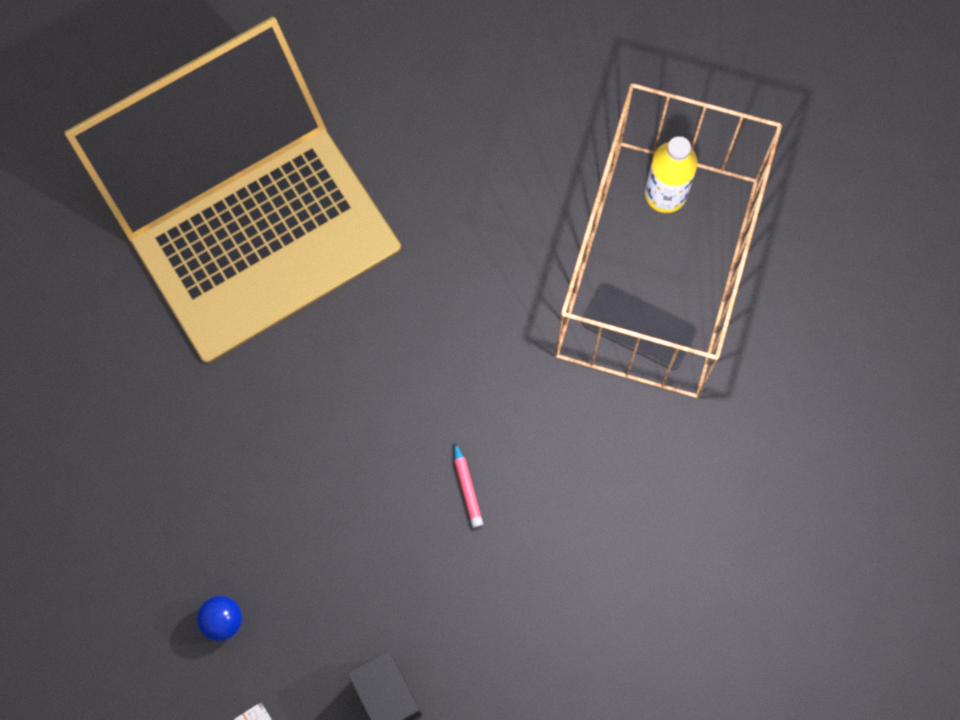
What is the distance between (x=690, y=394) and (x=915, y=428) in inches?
12.46

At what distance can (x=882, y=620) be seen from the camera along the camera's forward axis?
2114 mm

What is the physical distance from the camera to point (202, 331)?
2218 mm

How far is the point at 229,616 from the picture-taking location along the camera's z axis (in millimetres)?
2065

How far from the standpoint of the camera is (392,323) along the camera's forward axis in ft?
7.325

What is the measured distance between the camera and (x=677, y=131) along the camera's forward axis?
2314mm

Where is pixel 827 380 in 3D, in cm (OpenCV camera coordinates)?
(48.9, 2.9, 220.7)

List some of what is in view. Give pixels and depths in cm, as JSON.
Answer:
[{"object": "phone", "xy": [640, 321], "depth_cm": 222.4}, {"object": "laptop", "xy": [233, 191], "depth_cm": 227.7}]

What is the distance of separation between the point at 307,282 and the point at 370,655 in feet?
1.753

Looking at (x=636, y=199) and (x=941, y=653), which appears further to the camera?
(x=636, y=199)

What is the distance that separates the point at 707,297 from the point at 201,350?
723mm

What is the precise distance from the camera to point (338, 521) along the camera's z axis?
2.154m

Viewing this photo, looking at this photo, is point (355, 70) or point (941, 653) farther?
point (355, 70)

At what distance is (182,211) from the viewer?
2269 millimetres

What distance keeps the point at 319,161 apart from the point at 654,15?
55.4 cm

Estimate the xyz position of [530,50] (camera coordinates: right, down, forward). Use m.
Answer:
(0.076, -0.464, 2.351)

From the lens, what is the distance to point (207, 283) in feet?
7.338
